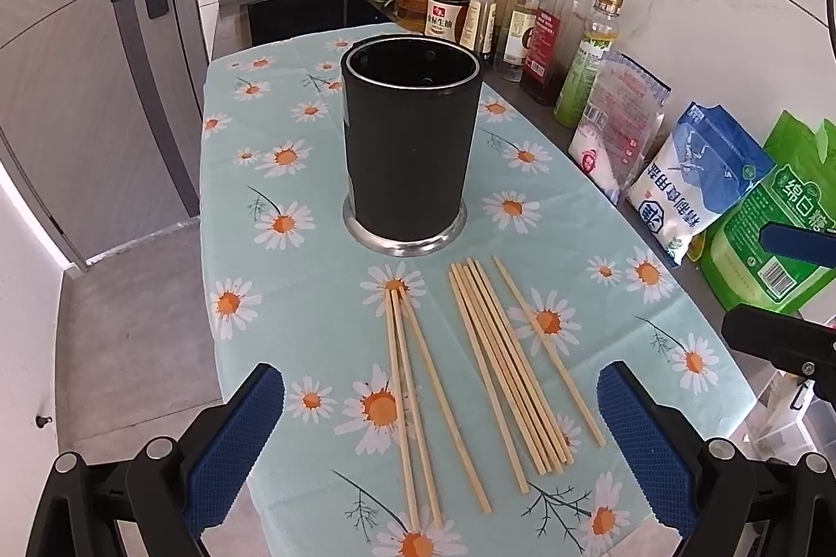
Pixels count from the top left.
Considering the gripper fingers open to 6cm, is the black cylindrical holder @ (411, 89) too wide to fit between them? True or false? true
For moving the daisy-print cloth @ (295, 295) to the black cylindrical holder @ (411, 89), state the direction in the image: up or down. up
